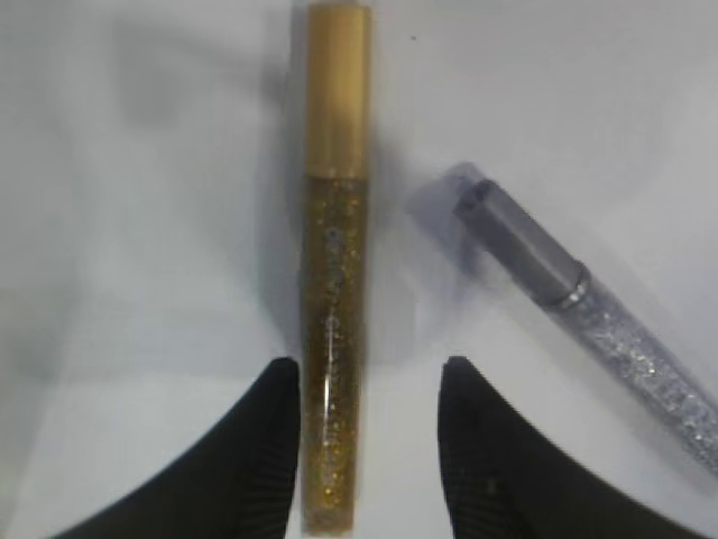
Q1. How far is the spot at pixel (537, 384) from where the picture was taken (cm)?
A1. 14.6 cm

Q2. How far is the spot at pixel (291, 57) from where the picture was taken (cm)?
A2. 11.3 cm

Q3. How far is the spot at pixel (232, 117) from where the picture was taken (cm)?
A3. 11.6 cm

Q4. How far is the spot at pixel (670, 124) from where the picture was taken (cm)?
A4. 12.4 cm

Q5. How far is the spot at pixel (275, 309) from where the picture was taken (cm)?
A5. 13.1 cm

Q6. How far is the spot at pixel (138, 380) from where the picture was taken (cm)?
A6. 13.4 cm

Q7. Depth of the spot at pixel (304, 157) from the viewer (cm)?
A7. 11.0 cm

